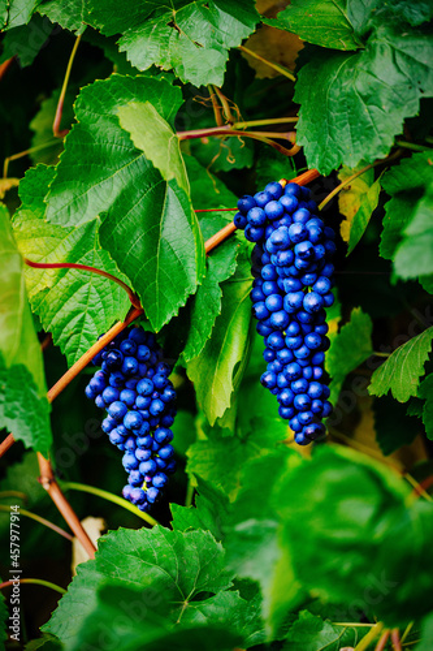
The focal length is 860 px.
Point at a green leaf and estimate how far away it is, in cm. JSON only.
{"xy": [130, 194], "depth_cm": 59.9}
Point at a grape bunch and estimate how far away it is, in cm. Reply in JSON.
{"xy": [291, 300], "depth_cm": 55.3}
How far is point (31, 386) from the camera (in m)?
0.512
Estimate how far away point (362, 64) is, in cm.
56.5
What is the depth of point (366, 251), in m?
0.749
